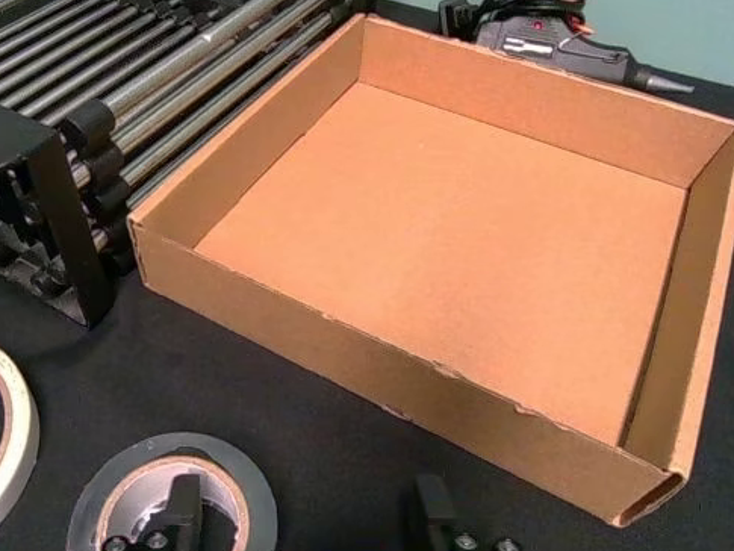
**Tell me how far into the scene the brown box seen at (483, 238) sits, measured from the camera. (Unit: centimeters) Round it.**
About 28 centimeters.

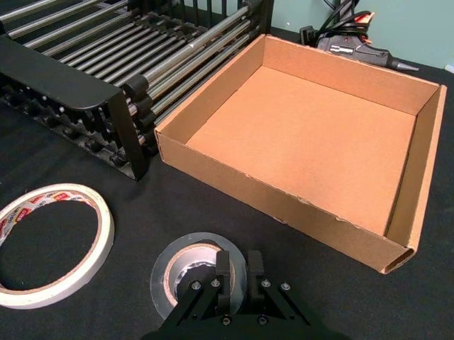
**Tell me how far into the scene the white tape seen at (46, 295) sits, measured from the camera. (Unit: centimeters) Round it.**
About 17 centimeters.

